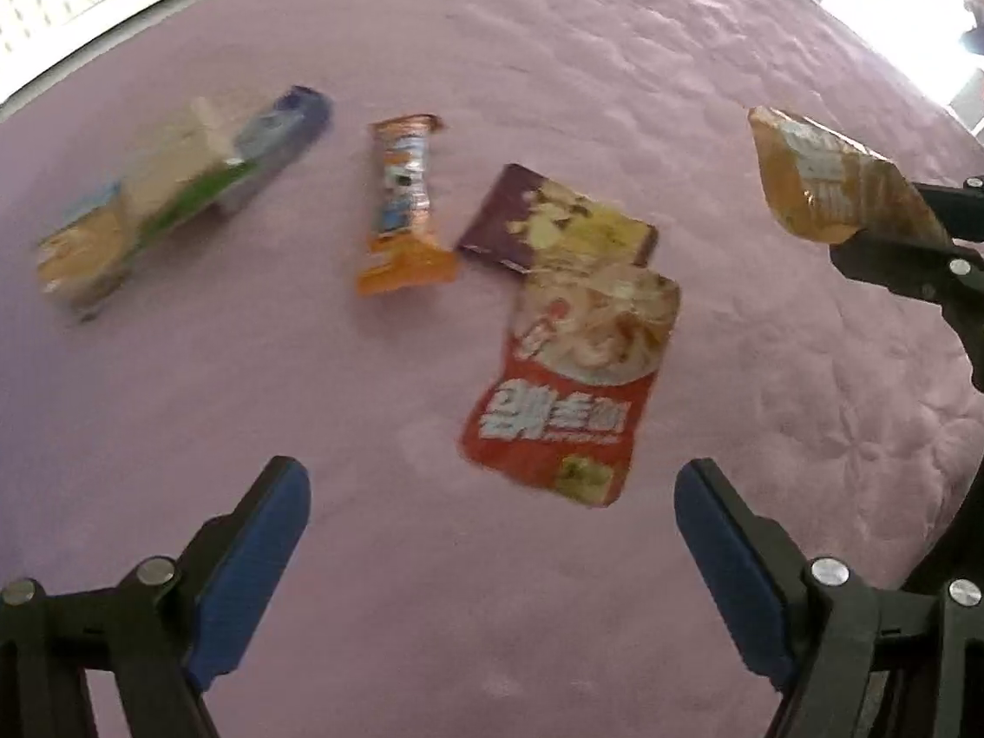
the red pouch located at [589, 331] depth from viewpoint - 19.6 centimetres
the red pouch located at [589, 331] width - 5.5 centimetres
